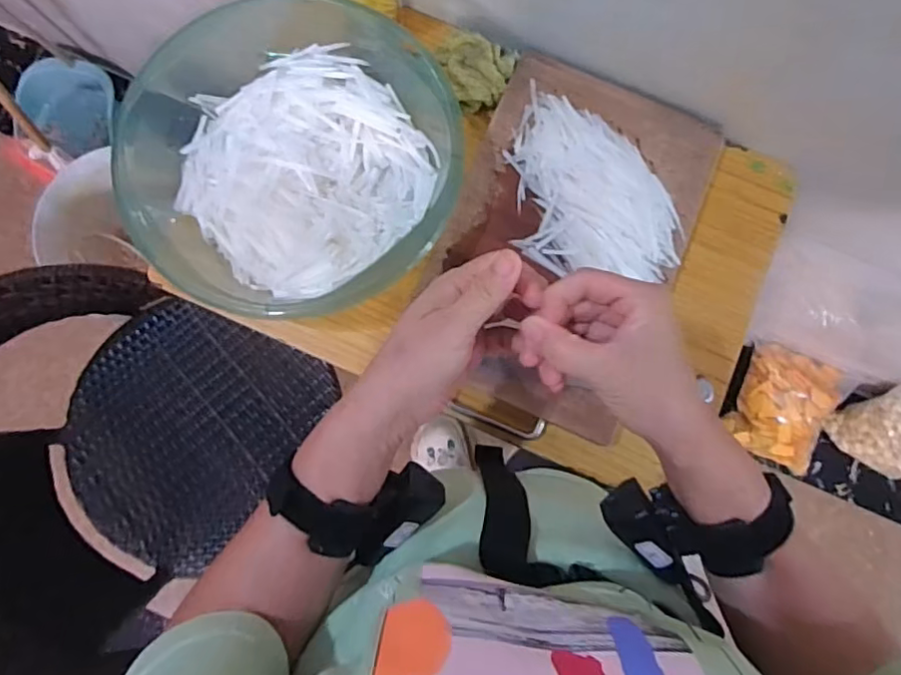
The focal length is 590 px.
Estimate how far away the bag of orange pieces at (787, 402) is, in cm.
125.4
